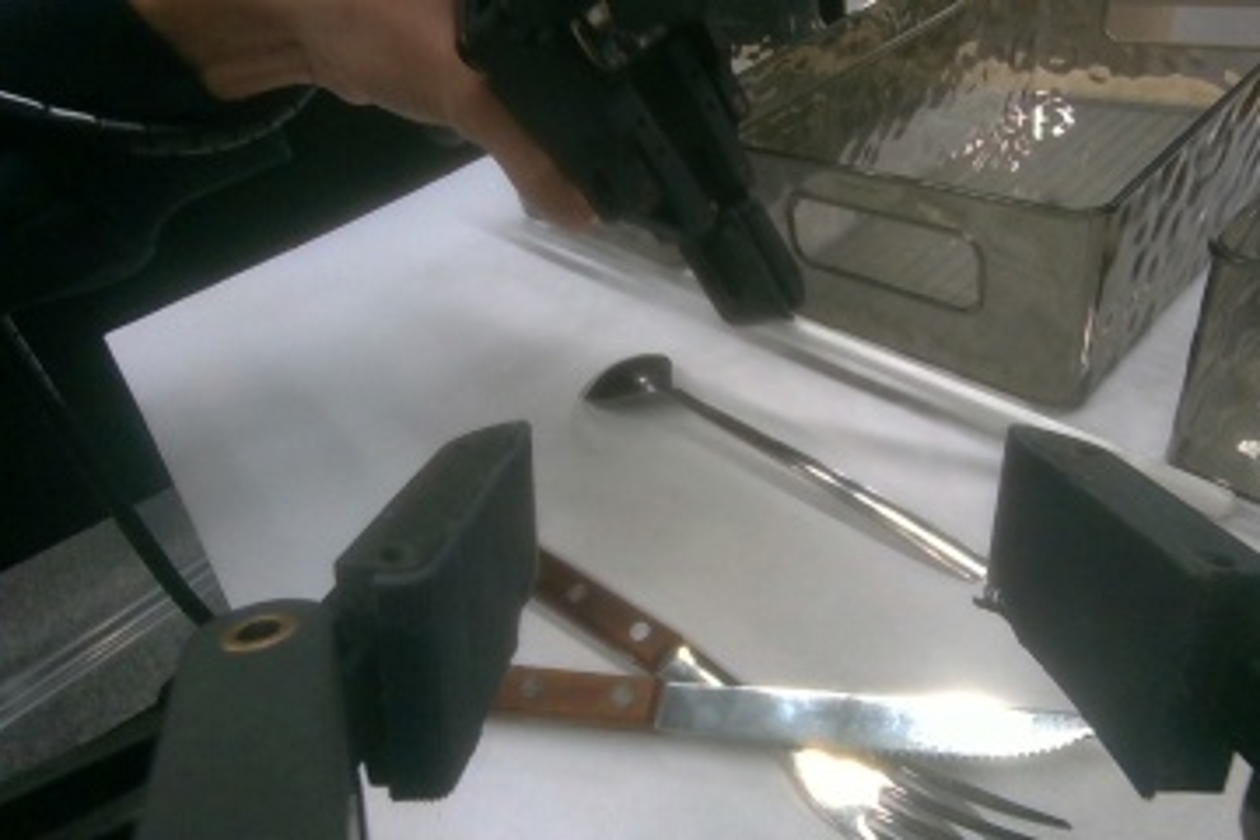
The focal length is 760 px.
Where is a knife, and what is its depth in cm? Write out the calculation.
Position in the image: (904, 726)
Opposite edges: (790, 745), (794, 690)
Size in the image = √((794 - 790)² + (745 - 690)²) = 55 px
True size ≈ 1.3 cm
Depth = focal length · true size / size in the image = 760 · 1.3 / 55 = 18.0 cm
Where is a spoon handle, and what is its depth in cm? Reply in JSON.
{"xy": [901, 519], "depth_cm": 24.1}
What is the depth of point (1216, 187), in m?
0.269
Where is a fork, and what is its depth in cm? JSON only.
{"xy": [880, 796], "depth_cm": 18.0}
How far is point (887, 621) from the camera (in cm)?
21.5
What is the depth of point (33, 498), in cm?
125.3
